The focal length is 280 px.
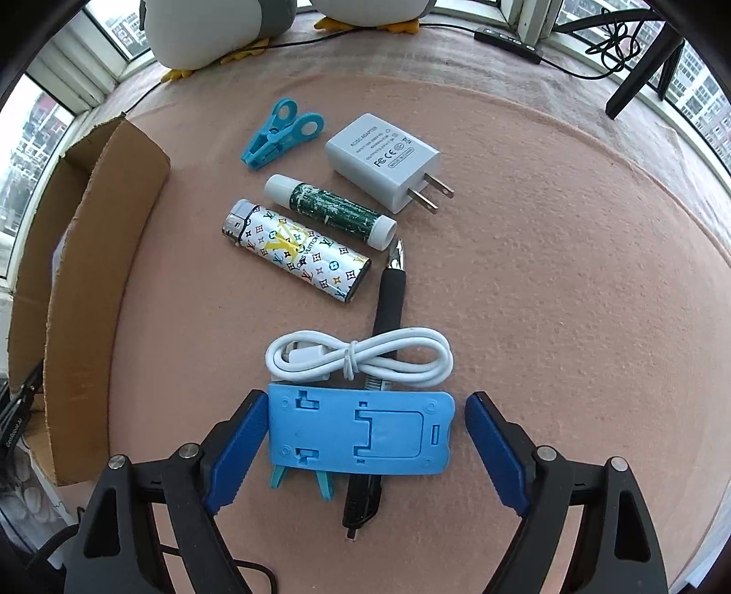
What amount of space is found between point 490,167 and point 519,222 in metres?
0.037

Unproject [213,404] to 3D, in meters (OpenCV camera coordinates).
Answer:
(-0.081, 0.046, 0.128)

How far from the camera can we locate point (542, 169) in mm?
130

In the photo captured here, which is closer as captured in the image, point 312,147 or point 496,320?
point 496,320

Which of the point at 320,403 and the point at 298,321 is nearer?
the point at 320,403

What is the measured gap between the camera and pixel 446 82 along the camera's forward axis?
146mm

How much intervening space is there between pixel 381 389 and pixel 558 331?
0.305 feet

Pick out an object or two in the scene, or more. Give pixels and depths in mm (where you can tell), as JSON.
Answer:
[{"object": "black pen", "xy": [389, 297], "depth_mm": 119}, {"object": "blue clip", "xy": [281, 133], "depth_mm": 131}, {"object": "green tube", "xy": [331, 210], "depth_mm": 120}, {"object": "blue phone stand", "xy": [360, 432], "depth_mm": 104}, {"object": "white charger", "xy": [386, 160], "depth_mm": 113}, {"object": "white cable", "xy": [359, 357]}]

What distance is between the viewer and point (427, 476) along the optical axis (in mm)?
115

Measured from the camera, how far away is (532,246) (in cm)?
12.5

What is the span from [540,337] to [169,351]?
0.656 feet

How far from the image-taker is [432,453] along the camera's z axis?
0.339 ft

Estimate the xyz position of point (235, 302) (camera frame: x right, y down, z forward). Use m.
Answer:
(-0.067, -0.008, 0.134)

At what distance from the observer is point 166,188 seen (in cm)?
15.2

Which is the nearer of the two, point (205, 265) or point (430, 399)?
point (430, 399)

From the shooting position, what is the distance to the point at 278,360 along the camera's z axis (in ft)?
0.365

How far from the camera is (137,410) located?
0.132m

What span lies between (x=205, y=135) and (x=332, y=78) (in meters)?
0.105
